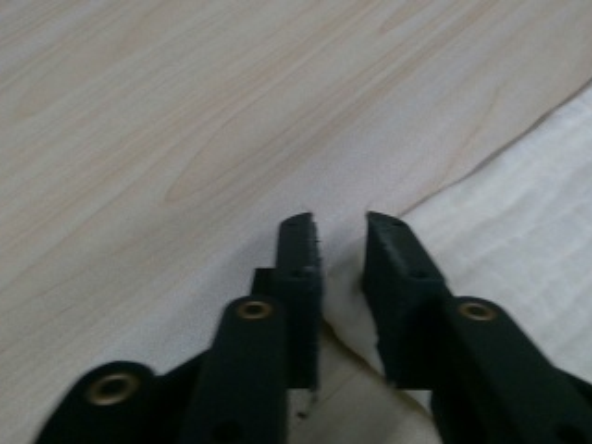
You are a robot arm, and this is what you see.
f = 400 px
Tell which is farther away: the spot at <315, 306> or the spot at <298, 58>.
The spot at <298, 58>
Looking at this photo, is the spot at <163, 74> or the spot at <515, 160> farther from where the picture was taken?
The spot at <163, 74>
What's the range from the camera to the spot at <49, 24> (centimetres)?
Around 16.4 cm
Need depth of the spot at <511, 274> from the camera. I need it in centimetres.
Around 10.9 cm
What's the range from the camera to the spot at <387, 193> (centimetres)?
Around 12.2 cm
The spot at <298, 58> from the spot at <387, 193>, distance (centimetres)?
Around 6.3 cm
